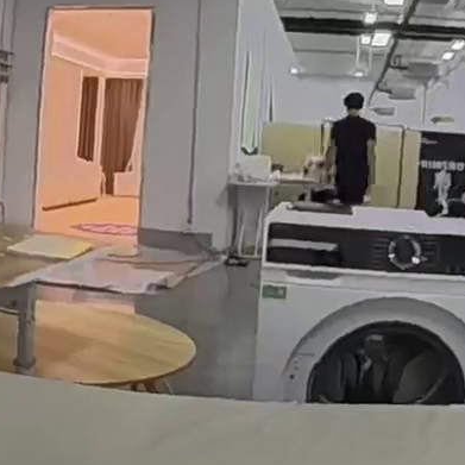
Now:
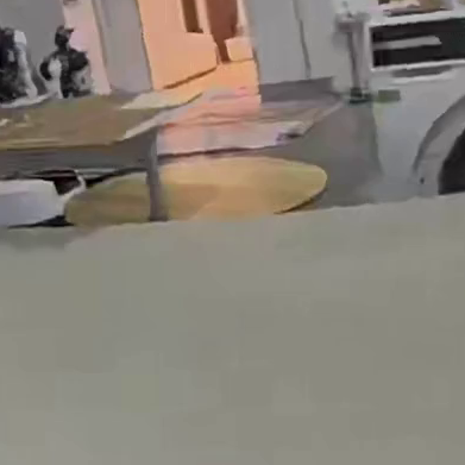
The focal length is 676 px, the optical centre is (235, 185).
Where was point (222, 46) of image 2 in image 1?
[109, 179]
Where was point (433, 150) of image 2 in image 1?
[308, 349]
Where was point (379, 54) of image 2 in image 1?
[276, 249]
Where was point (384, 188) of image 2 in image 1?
[250, 373]
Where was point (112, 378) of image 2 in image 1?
out of view
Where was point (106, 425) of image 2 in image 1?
out of view
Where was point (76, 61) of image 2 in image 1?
out of view
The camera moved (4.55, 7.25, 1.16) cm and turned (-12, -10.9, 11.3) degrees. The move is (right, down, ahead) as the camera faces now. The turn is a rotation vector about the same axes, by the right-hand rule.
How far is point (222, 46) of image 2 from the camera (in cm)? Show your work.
Match in image 1: (109, 179)
Lens distortion: small
Corrected for the turn = (109, 179) rotated by (12, 10.9, -11.3) degrees = (225, 49)
Disparity in x = 225 - 222 = 3 px, too small to triangulate
Depth by eye: about 693.3 cm
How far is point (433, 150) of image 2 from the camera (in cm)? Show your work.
Match in image 1: (308, 349)
Lens distortion: too large to triangulate
Depth by eye: about 135.1 cm
